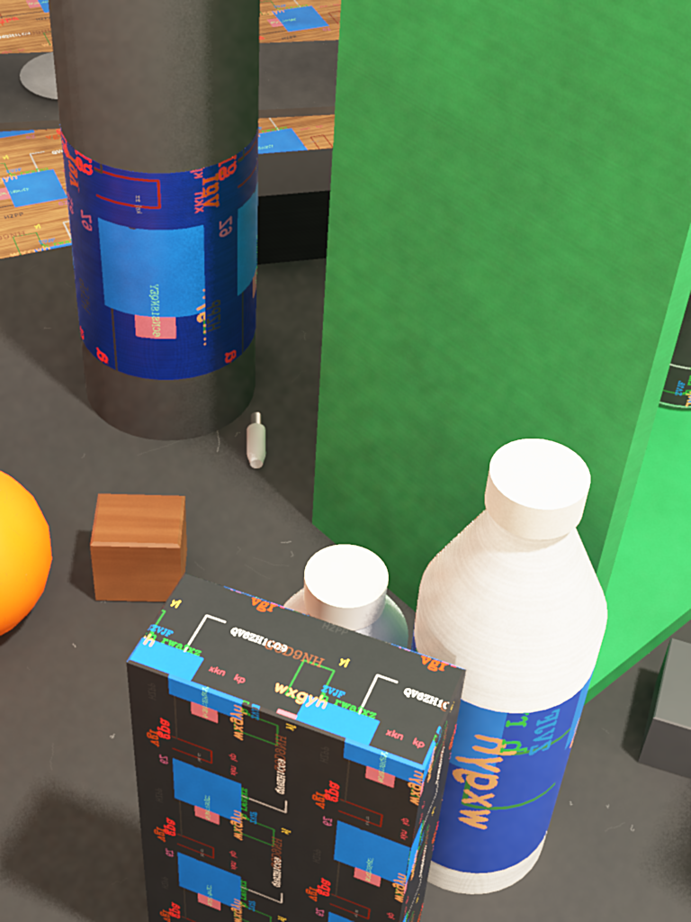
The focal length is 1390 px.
Looking at this photo, what's the depth of the bottle seen at (516, 659)? Roughly is fine. Spell it out. Answer: Seventeen inches
Looking at this photo, what's the depth of the plug? Roughly is fine. Spell it out. Answer: Twenty-seven inches
Looking at this photo, what's the depth of the block seen at (138, 546)? Roughly is fine. Spell it out. Answer: Twenty-four inches
